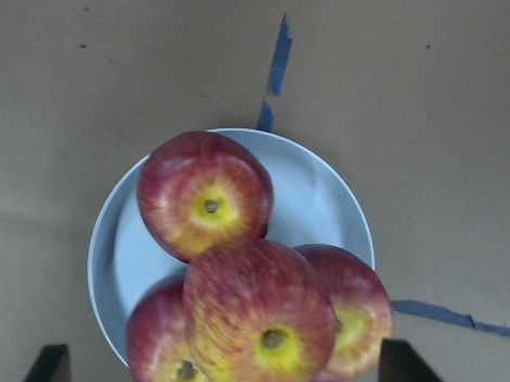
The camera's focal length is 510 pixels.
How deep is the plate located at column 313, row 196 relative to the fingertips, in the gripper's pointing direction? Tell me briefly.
184 millimetres along the approach axis.
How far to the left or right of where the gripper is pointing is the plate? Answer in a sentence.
I'd say 73 millimetres to the right.
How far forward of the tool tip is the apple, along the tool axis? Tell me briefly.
67 millimetres from the fingertips.
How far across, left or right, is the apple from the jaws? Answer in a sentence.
I'd say 24 millimetres to the right.
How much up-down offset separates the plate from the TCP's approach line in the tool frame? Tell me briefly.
Roughly 23 millimetres up.
